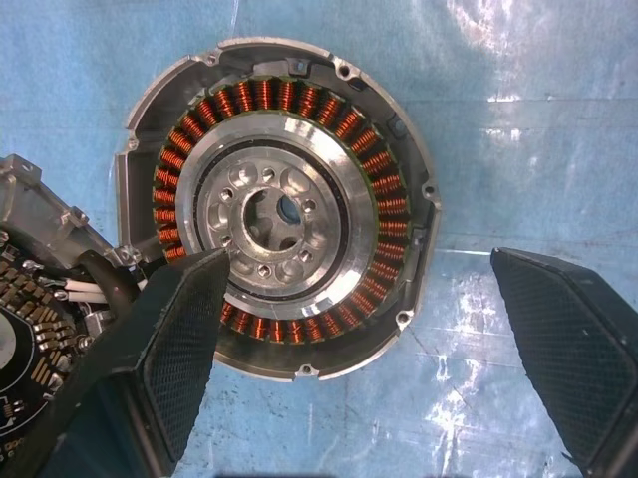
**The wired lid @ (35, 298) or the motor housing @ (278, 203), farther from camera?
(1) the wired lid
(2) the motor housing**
(2) the motor housing

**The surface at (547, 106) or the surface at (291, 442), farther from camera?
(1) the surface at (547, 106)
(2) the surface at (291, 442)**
(2) the surface at (291, 442)

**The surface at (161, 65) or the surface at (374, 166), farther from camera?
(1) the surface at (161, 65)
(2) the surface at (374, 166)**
(1) the surface at (161, 65)

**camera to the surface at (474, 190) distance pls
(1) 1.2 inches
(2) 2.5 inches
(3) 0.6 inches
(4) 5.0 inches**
(4) 5.0 inches

